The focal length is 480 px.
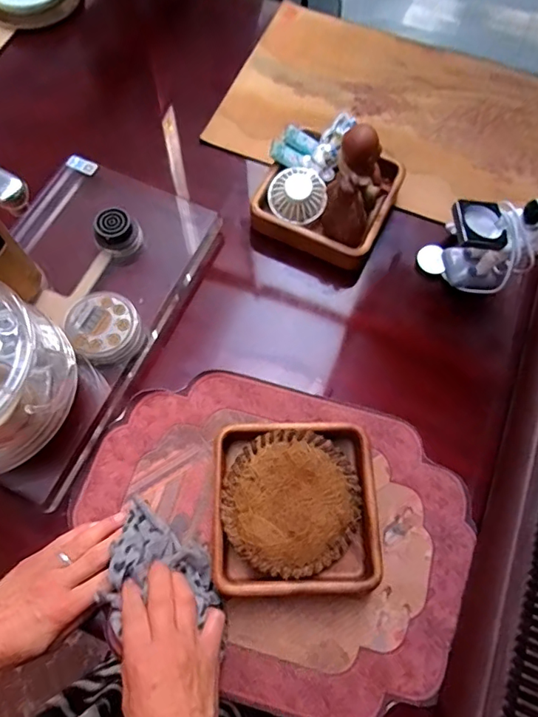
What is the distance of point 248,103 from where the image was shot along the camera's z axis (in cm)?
62.9

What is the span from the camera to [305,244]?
0.57m

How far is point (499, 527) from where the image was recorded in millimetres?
453

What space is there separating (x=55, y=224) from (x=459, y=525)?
55.7 centimetres

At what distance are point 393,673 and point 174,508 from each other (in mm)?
243

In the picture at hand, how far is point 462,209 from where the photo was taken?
0.49 meters

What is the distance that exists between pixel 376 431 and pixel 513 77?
570 mm

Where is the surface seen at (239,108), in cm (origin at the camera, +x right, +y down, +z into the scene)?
(-3.8, -32.7, 63.2)

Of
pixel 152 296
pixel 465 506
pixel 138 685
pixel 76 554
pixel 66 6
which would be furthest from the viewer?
pixel 66 6

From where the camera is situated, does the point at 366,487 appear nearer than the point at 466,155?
Yes

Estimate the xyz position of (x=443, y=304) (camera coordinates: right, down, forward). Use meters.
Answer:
(0.226, -0.070, 0.630)

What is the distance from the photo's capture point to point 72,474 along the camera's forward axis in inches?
18.64

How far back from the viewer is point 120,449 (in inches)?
19.29

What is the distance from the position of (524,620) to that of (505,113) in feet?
2.03

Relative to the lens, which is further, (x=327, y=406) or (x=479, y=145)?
(x=479, y=145)

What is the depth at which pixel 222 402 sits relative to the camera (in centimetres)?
51.0

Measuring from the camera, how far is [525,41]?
78.87 inches

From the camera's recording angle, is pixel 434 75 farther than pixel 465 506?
Yes

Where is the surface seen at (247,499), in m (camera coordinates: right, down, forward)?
(-0.019, 0.125, 0.429)

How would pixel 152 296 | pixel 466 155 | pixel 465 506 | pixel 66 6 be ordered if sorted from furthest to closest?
pixel 66 6, pixel 466 155, pixel 152 296, pixel 465 506

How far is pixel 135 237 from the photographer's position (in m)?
0.55

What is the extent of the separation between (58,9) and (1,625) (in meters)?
0.82

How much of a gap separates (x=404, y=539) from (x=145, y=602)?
0.794 feet
